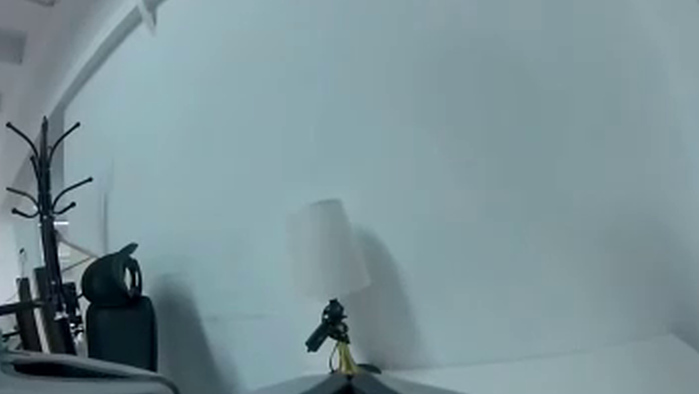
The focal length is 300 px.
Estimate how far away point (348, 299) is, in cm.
68.4
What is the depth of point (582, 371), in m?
0.444
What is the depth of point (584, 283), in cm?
48.8
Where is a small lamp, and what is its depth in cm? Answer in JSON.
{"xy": [330, 267], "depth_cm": 52.6}
